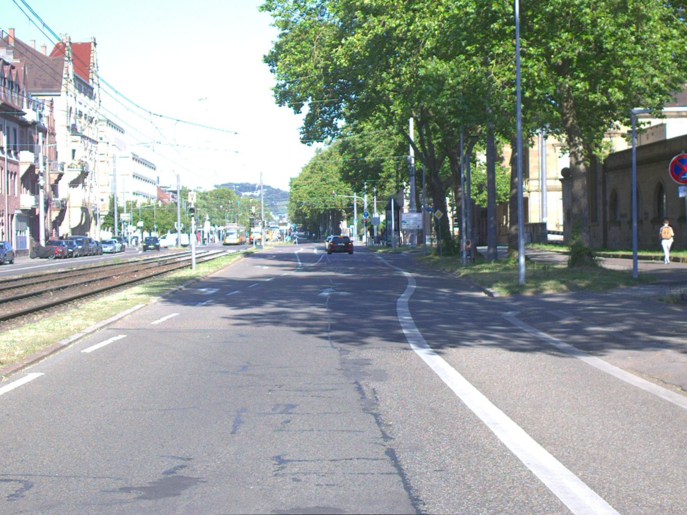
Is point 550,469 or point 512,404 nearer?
point 550,469

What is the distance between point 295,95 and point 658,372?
6120 cm

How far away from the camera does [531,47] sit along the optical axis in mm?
39331

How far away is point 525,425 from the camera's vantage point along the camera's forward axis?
39.5 feet

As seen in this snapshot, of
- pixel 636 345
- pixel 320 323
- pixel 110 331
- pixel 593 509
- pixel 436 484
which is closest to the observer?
pixel 593 509

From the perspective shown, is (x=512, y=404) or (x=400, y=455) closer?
(x=400, y=455)

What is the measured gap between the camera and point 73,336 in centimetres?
2085

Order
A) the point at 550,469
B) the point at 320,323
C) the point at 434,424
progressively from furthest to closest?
the point at 320,323 > the point at 434,424 > the point at 550,469

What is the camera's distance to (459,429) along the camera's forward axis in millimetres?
11681

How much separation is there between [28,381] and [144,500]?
690cm

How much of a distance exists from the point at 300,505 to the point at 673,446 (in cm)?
382

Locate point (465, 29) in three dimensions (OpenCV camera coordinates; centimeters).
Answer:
(352, -656, 4261)

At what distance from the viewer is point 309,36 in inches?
2868

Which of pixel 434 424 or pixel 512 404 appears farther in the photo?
pixel 512 404

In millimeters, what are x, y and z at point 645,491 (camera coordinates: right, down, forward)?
(1851, 1421, 9021)

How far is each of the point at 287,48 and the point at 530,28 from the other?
1372 inches

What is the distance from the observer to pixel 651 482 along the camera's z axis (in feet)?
30.7

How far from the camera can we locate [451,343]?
21.0 m

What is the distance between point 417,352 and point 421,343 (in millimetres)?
1534

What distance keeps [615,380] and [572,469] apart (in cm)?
669

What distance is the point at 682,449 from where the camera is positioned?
10.9 metres

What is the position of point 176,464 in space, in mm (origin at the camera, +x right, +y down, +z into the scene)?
(-1115, 1373, 9824)

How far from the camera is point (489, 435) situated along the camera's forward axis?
1138 centimetres
